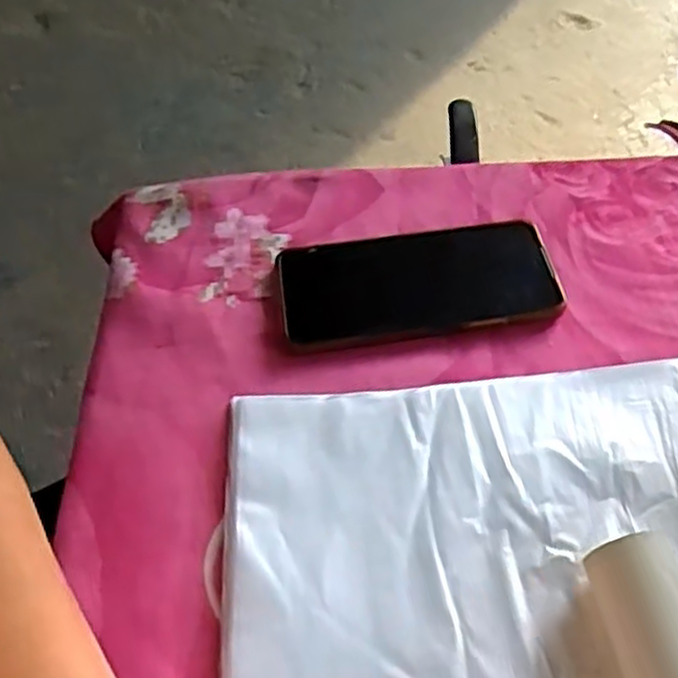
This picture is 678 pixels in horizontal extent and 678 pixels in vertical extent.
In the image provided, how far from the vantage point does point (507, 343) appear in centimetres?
42.1

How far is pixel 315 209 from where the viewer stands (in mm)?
492

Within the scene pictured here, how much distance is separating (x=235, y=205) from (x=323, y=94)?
3.497 feet

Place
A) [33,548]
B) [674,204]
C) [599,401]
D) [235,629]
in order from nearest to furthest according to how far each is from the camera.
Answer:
[33,548] → [235,629] → [599,401] → [674,204]

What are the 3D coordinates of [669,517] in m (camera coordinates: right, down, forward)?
(0.156, 0.084, 0.351)

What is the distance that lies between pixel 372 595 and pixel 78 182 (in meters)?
1.251

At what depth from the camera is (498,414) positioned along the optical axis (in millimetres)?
390

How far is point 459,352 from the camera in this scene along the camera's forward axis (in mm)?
418

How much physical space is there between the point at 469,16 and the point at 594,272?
1267mm

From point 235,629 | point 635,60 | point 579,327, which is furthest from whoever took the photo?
point 635,60

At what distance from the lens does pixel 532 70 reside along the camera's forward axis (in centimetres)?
148.8

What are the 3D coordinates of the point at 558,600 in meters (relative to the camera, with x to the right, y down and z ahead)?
(0.097, 0.115, 0.336)

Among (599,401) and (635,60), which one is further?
(635,60)

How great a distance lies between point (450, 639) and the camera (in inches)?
13.05

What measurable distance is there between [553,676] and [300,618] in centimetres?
10.9

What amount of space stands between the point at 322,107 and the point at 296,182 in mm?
1069

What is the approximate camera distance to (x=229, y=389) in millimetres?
415

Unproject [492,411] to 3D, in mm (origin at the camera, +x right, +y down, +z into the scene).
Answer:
(80, 37, 390)

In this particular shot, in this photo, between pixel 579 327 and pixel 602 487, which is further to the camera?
pixel 579 327

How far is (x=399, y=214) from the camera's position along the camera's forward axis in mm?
487

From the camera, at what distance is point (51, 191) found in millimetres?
1392

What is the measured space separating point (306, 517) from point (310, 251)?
0.169 metres

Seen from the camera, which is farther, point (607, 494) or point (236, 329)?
point (236, 329)
